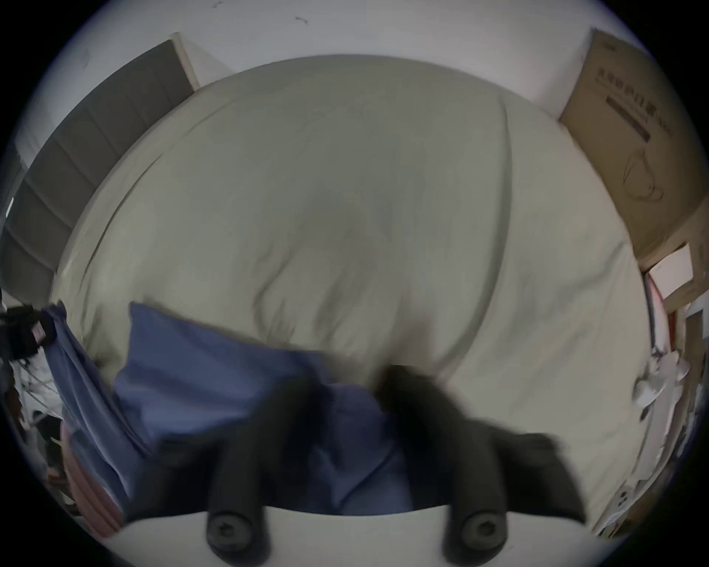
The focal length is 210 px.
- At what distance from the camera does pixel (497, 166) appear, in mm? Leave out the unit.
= 156
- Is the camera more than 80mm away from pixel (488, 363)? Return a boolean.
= true
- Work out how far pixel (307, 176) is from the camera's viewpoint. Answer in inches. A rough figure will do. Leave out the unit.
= 6
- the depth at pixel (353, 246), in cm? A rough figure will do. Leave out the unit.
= 12
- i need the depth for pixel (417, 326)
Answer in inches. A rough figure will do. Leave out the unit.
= 4
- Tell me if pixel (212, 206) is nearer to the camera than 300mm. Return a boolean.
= true
